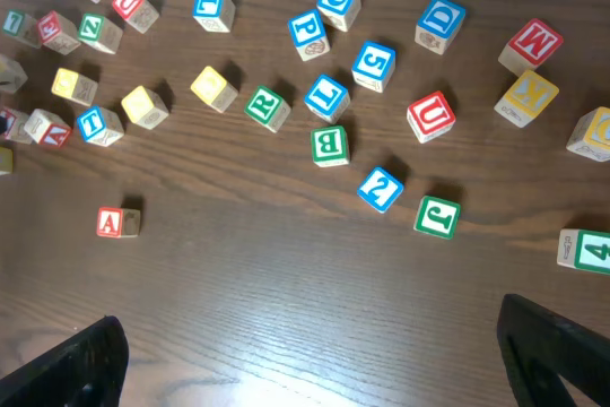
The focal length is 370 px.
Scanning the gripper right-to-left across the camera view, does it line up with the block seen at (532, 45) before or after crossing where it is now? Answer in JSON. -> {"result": "before"}
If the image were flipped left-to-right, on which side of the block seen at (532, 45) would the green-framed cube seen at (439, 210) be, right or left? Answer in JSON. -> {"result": "right"}
